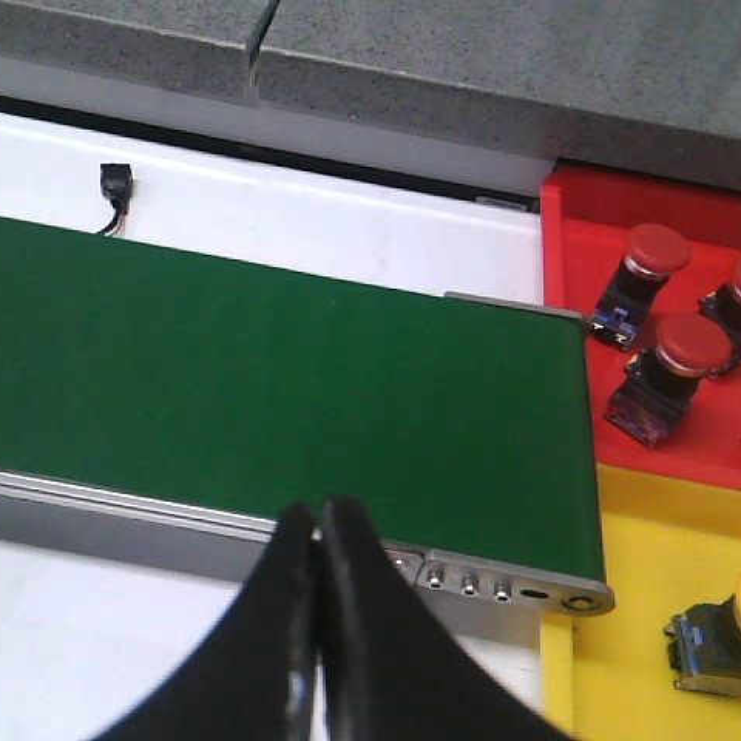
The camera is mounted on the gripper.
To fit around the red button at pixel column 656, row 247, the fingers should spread 36 millimeters.
